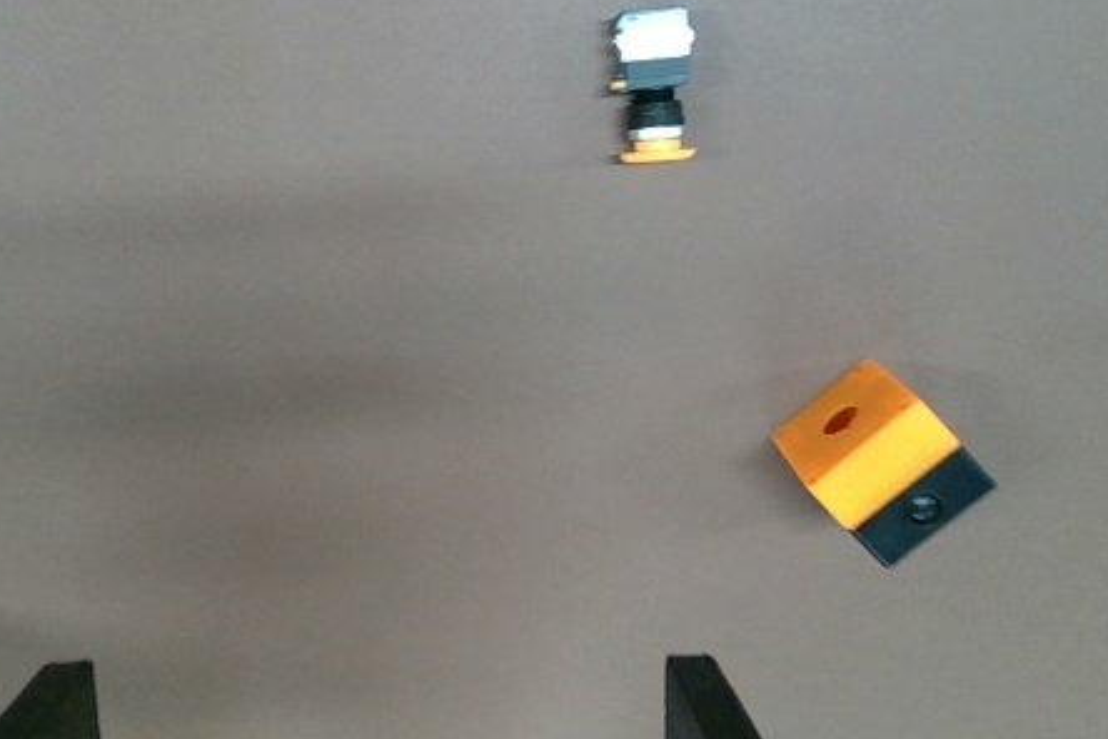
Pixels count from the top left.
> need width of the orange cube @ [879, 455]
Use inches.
3.6
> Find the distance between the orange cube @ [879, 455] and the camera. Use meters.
0.486
